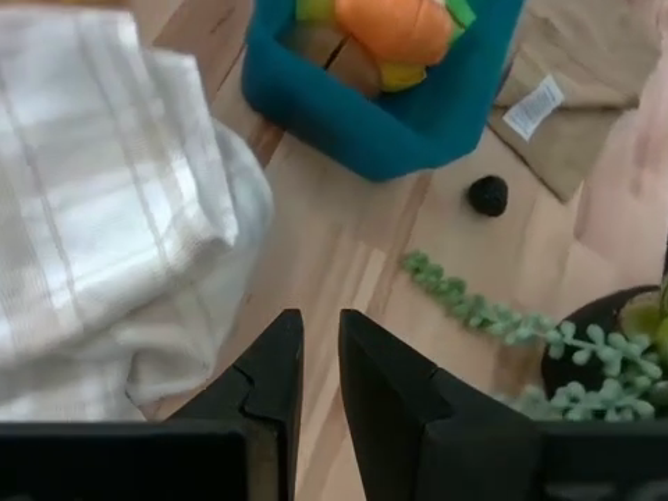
Along the camera's depth axis, the tan cloth at (587,43) relative to the blue container at (397,134) is farther.
Looking at the image, the blue container at (397,134) is positioned relative to the tan cloth at (587,43) in this vertical direction: down.
The vertical direction in the picture that takes the tan cloth at (587,43) to the black berry at (489,192) is down.
Increasing the gripper's distance from the blue container at (397,134) requires a lateral move to the left.
Direction to move the gripper sideways, toward the tan cloth at (587,43): right.
Horizontally, the gripper falls on this side of the black berry at (489,192) in the photo: left
